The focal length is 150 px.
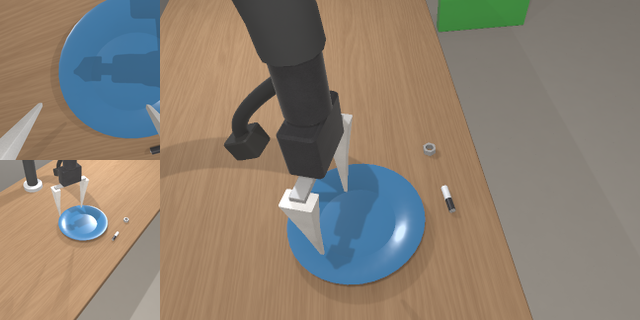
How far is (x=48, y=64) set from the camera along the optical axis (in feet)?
0.703

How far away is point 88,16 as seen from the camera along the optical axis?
0.169 meters

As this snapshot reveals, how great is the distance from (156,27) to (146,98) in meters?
0.097

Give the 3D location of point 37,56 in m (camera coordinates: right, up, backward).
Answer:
(-0.059, 0.032, -0.212)

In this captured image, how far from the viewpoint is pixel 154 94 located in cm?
20.8

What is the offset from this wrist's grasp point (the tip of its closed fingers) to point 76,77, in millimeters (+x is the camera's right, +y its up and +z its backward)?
(-16, 25, -78)

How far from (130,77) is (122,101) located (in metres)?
0.039

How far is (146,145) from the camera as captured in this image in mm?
249

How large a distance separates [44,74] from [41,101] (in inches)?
1.79

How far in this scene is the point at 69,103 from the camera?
0.709ft

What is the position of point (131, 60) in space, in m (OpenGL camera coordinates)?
(0.068, 0.026, -0.193)

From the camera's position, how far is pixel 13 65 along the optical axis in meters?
0.221

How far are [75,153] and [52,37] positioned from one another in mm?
206

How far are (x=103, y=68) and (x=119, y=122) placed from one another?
87 mm

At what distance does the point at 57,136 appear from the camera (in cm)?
26.3

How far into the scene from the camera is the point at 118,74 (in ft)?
0.666

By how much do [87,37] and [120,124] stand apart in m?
0.136

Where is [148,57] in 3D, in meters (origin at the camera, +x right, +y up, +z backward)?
(0.089, 0.029, -0.189)

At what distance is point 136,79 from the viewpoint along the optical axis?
0.665 ft
